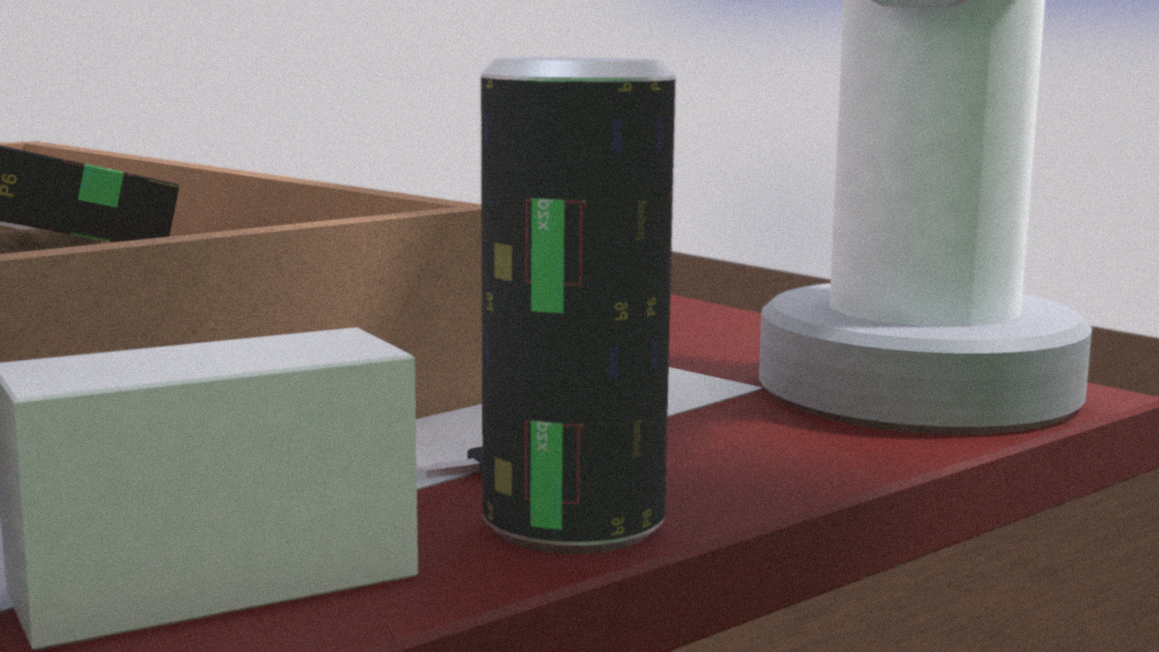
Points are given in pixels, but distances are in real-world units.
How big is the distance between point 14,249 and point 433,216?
19.7 centimetres

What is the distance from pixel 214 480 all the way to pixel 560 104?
127 mm

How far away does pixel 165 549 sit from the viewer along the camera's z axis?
337 millimetres

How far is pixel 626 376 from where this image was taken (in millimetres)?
381

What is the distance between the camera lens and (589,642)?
0.375 metres

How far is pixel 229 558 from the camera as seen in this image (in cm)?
34.5

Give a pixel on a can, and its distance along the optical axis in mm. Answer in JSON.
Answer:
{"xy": [575, 299], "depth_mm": 373}

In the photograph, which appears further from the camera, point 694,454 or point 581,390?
point 694,454

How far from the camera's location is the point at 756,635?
7.951 feet

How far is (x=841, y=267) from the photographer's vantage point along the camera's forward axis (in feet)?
1.805

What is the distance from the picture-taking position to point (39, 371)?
338 mm

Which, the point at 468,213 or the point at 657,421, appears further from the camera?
the point at 468,213

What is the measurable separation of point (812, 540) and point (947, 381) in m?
0.106

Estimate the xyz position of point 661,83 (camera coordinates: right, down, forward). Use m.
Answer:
(0.021, -0.064, 0.373)

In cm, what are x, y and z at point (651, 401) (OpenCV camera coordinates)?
(2.0, 2.1, 38.9)

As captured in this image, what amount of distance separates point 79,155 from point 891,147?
1.462 ft

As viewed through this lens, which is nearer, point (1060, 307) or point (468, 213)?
point (468, 213)

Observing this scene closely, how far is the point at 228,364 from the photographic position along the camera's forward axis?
348mm
